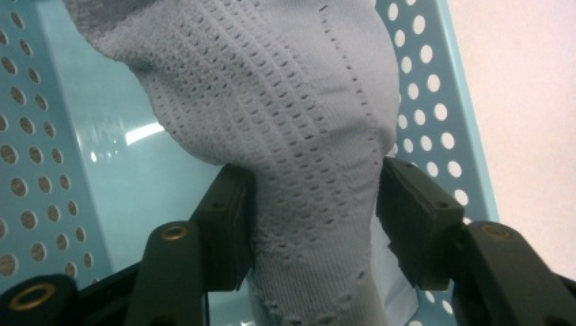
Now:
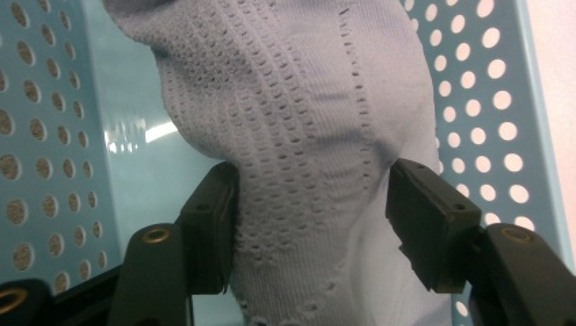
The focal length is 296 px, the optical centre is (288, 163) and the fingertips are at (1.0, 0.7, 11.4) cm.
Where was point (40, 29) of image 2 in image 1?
[0, 61]
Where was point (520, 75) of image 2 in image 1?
[450, 83]
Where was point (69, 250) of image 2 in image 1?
[53, 256]
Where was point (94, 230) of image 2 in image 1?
[77, 235]
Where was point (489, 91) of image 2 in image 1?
[426, 93]
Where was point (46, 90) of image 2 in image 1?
[14, 117]
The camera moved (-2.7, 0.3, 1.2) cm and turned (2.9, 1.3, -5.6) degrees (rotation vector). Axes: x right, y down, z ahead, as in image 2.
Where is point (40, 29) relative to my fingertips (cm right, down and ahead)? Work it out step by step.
Same point in image 1: (0, 61)
Lens distortion: small
Without the rotation = (0, 61) rotated by (-2.9, -1.3, 5.6) degrees = (3, 48)
Parallax in x = 3 - 40 = -37 px
Pixels from centre = 3 - 288 = -285 px
Depth = (focal length * move right - pixels from centre * move ahead) / parallax = (296 * (-2.7) - (-285) * 1.2) / (-37) = (-799.2 - (-342)) / (-37) = -457.2 / (-37) = 12.4 cm
Right of the camera = (x - centre x) * depth / focal length = (40 - 288) * 12.4 / 296 = -10.4 cm
Down from the camera = (y - centre y) * depth / focal length = (29 - 163) * 12.4 / 296 = -5.6 cm
Offset = (right, down, depth) - fingertips = (-10.4, -5.6, 12.4) - (1.0, 0.7, 11.4) = (-11.4, -6.3, 1.0) cm
Is that point where the fingertips would close? no
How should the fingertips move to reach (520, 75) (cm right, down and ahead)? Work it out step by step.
Same point in image 1: (450, 83)
Lens distortion: small
Without the rotation = (450, 83) rotated by (-2.9, -1.3, 5.6) degrees = (446, 115)
Parallax in x = 446 - 520 = -74 px
Pixels from centre = 446 - 288 = 158 px
Depth = (focal length * move right - pixels from centre * move ahead) / parallax = (296 * (-2.7) - 158 * 1.2) / (-74) = (-799.2 - 189.6) / (-74) = -988.8 / (-74) = 13.4 cm
Right of the camera: about 10.7 cm
Down from the camera: about -4.0 cm
Offset = (right, down, depth) - fingertips = (10.7, -4.0, 13.4) - (1.0, 0.7, 11.4) = (9.7, -4.7, 2.0) cm
Is that point where the fingertips would close? no
